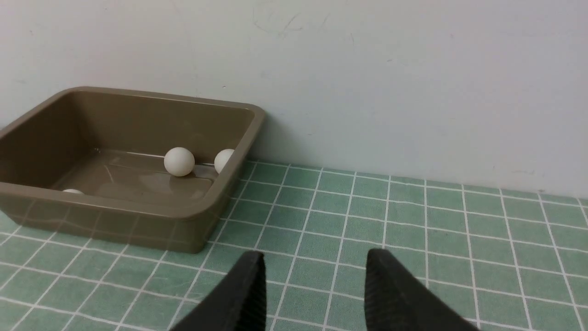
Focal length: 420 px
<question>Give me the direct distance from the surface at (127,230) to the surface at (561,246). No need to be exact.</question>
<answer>50 cm</answer>
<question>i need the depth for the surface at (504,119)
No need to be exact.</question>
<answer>51 cm</answer>
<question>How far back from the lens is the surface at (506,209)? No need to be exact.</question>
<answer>54 cm</answer>
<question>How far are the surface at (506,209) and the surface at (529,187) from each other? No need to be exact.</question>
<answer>6 cm</answer>
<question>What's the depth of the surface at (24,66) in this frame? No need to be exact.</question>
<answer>62 cm</answer>
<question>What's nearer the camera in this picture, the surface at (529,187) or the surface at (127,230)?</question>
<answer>the surface at (127,230)</answer>
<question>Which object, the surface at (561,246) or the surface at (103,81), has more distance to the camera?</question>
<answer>the surface at (103,81)</answer>
